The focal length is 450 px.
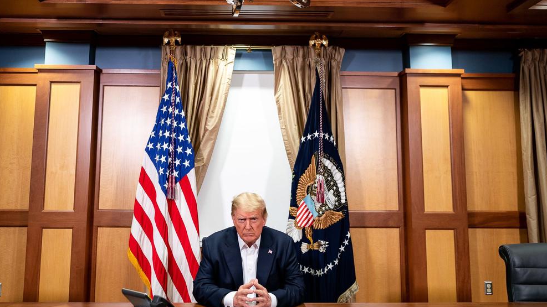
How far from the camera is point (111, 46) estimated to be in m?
4.12

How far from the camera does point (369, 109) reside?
418 cm

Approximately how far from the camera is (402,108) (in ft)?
13.6

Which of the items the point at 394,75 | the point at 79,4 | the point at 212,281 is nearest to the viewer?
the point at 212,281

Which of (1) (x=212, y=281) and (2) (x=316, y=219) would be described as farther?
(2) (x=316, y=219)

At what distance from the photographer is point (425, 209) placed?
3.98 meters

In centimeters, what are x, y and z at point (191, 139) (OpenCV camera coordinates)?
(-72, -12, 395)

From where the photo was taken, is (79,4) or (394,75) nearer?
(79,4)

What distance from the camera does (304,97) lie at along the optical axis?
4054 millimetres

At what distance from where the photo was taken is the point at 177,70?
3977 mm

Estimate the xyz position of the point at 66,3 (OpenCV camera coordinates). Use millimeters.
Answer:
(-1612, -1168, 3438)

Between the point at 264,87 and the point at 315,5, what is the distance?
956 mm

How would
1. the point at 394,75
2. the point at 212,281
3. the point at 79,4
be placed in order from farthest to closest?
the point at 394,75, the point at 79,4, the point at 212,281

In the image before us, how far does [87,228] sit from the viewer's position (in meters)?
3.77

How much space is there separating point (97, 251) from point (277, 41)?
2.47 meters

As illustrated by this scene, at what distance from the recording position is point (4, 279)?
3855 millimetres

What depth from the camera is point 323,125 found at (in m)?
3.85

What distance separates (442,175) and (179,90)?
2411 mm

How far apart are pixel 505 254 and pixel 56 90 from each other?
11.8 ft

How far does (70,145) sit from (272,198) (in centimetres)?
182

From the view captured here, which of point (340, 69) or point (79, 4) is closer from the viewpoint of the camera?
point (79, 4)

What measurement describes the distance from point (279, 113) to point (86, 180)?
176cm

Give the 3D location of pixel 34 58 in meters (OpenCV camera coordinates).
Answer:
(-2.22, -0.88, 4.09)
